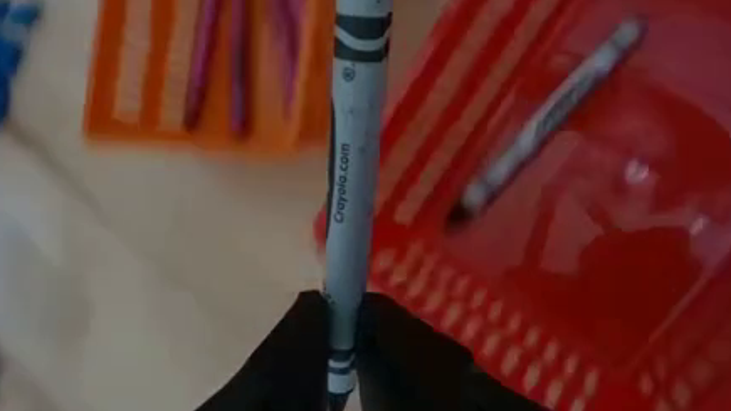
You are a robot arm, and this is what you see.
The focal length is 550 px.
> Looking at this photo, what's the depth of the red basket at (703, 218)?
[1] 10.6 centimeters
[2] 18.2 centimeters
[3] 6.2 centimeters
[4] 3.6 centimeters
2
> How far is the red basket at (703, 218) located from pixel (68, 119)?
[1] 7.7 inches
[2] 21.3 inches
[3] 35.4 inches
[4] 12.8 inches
4
